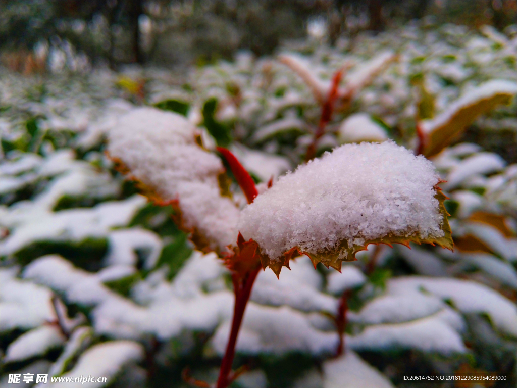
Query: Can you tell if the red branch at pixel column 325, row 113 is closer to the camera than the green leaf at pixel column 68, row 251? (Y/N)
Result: N.
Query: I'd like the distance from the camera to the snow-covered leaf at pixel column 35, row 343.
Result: Roughly 0.116 m from the viewpoint.
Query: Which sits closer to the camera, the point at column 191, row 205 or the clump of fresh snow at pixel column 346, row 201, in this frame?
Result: The clump of fresh snow at pixel column 346, row 201 is nearer.
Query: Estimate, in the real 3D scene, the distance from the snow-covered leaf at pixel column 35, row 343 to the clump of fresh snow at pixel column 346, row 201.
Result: The distance is about 0.119 m.
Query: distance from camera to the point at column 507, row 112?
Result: Estimated at 0.202 m.
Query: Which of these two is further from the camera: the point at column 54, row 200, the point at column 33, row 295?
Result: The more distant is the point at column 54, row 200.
